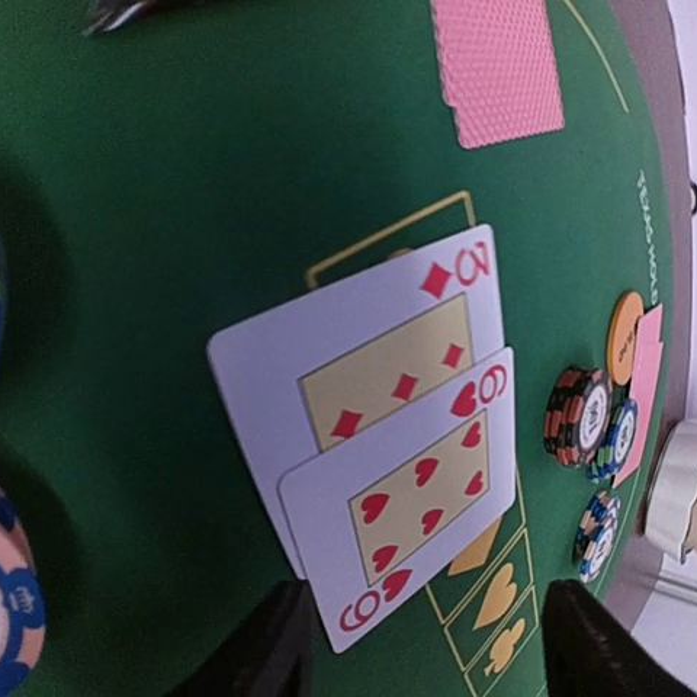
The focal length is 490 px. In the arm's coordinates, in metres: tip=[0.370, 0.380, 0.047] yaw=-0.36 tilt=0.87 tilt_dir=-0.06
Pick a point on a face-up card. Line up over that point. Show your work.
Face-up card: pixel (382, 508)
Spot straight below the gripper: (336, 555)
Gap right in the picture ≈ 0.016 m
Gap up in the picture ≈ 0.007 m
Picture right, in the arm's axes = (cos(yaw), sin(yaw)) = (cos(-0.36), sin(-0.36)) = (0.936, -0.352)
Picture up, in the arm's axes = (-sin(yaw), cos(yaw)) = (0.352, 0.936)
Move = gap right × picture right + gap up × picture up = 0.016 × (0.936, -0.352) + 0.007 × (0.352, 0.936) = (0.017, 0.001) m
New position = tip + move = (0.370, 0.380) + (0.017, 0.001) = (0.387, 0.381) m
Length of the move = √(0.017² + 0.001²) = 0.017 m
Lined up before moving (within 0.02 m)? 0.017 < 0.02, so yes
